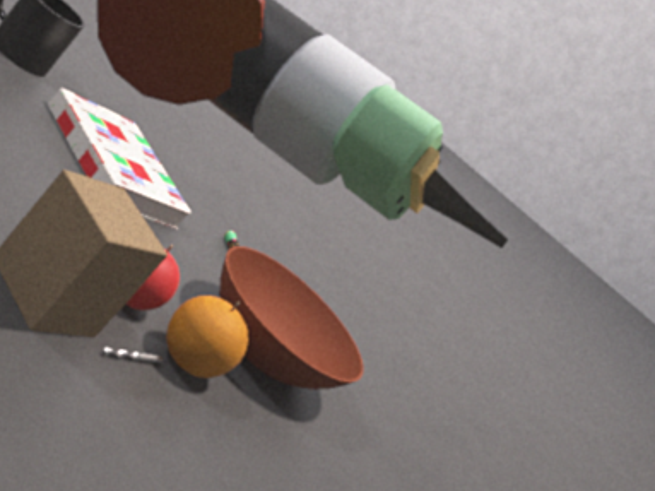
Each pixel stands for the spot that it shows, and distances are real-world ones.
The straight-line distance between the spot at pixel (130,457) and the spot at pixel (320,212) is 97.0cm.
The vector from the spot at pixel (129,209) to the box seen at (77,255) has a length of 7.3cm.
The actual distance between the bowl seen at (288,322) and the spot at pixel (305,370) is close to 15.7cm.
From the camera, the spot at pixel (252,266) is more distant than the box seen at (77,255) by 33.8cm.
